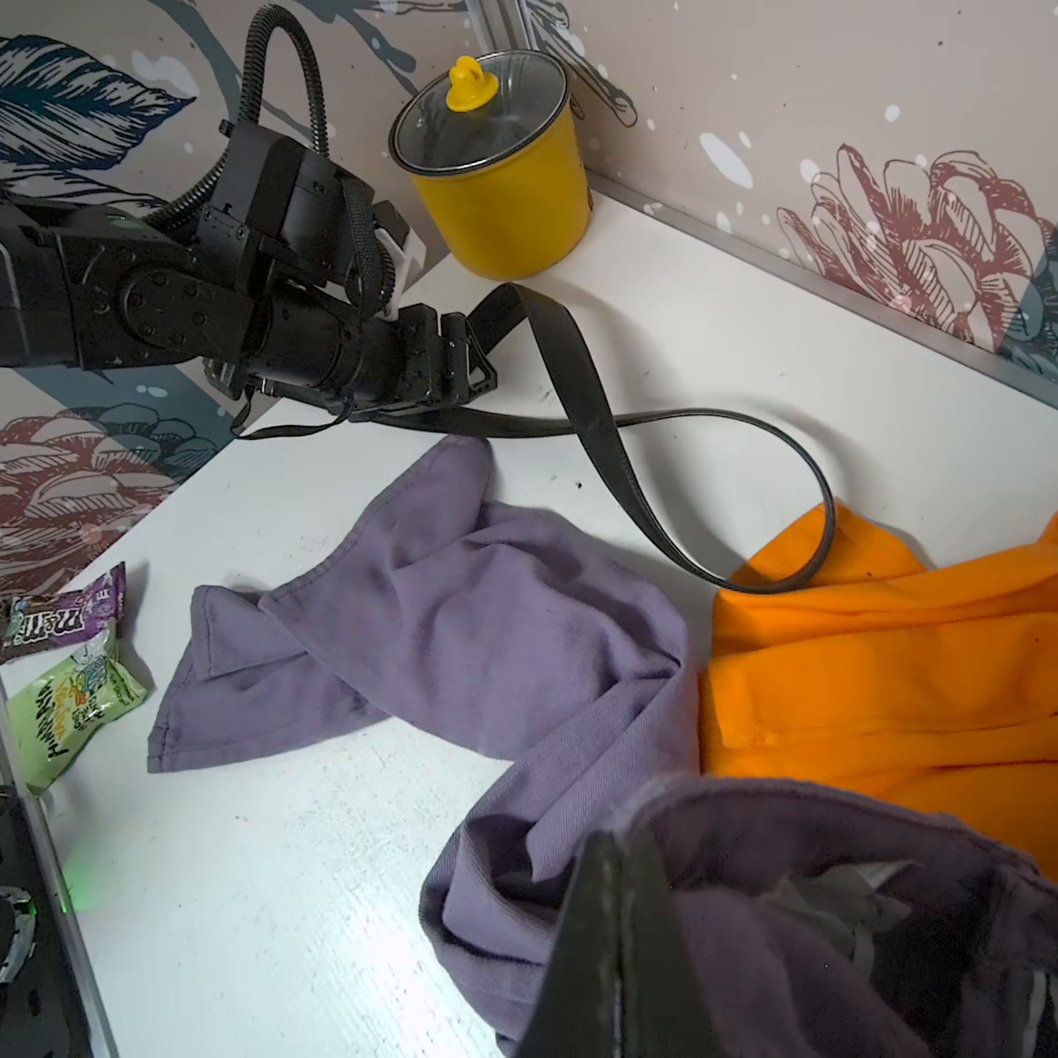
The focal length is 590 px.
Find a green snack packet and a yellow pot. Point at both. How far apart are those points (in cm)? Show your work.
Green snack packet: pixel (85, 692), depth ≈ 46.9 cm
Yellow pot: pixel (484, 134), depth ≈ 51.4 cm
Difference in the image plane ≈ 53.6 cm
Depth difference = 51.4 - 46.9 = 4.5 cm
Straight-line distance = sqrt(difference in the image plane^2 + depth difference^2) = sqrt(53.6^2 + 4.5^2) = 53.8 cm
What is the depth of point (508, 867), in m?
0.304
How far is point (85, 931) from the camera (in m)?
0.402
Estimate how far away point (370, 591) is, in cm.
44.1
